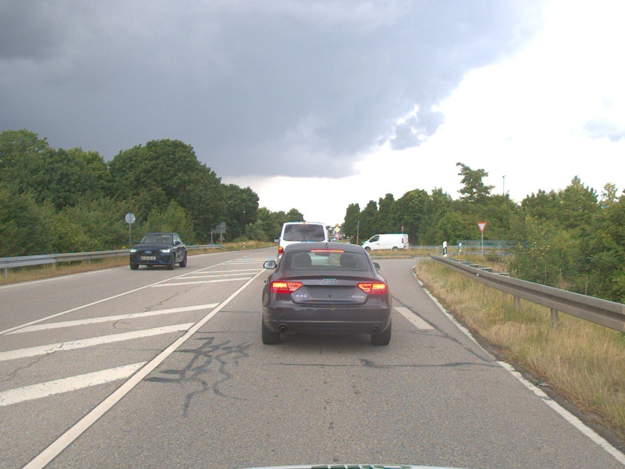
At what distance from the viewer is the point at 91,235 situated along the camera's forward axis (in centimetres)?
3437

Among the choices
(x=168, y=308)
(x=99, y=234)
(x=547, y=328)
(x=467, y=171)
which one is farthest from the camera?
(x=467, y=171)

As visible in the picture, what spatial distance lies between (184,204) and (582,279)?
5021 cm

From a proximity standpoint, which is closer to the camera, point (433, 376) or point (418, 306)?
point (433, 376)

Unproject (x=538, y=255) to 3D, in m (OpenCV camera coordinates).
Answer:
(13.56, 1.17, 37.58)

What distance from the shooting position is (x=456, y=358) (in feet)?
26.1

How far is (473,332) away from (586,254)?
2380 centimetres

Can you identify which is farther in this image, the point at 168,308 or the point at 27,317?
the point at 168,308

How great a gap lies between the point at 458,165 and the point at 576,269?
45.4 m

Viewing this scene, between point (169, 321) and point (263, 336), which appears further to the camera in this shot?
point (169, 321)

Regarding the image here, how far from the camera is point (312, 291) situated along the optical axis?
25.4 ft

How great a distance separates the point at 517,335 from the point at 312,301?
2.99m

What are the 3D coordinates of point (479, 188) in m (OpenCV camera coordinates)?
(19.81, -5.22, 74.25)

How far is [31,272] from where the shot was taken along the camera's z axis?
73.6 feet

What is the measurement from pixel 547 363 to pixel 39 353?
6.25 metres

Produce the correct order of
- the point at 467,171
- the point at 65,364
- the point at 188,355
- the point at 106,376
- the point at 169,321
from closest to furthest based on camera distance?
1. the point at 106,376
2. the point at 65,364
3. the point at 188,355
4. the point at 169,321
5. the point at 467,171

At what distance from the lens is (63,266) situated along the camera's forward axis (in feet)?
86.7

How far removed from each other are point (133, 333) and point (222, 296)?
20.1 ft

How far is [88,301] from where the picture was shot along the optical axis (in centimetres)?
1434

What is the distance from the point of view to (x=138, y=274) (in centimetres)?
2473

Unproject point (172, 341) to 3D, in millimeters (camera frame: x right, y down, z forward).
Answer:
(-2010, 1470, 9133)

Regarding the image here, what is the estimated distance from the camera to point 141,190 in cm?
7120

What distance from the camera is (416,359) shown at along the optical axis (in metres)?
7.84
